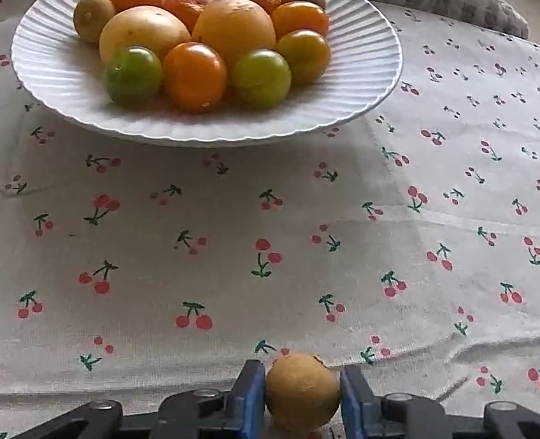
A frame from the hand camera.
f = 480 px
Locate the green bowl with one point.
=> Not in this picture.
Along the viewing direction, how far away is the white ribbed plate located at (207,130)? A rough figure will do. Say it as you would aloud.
=> Nineteen centimetres.
Report the depth value at the spot at (426,345). A rough figure will do. Say it as you would aloud.
=> Eighteen centimetres.
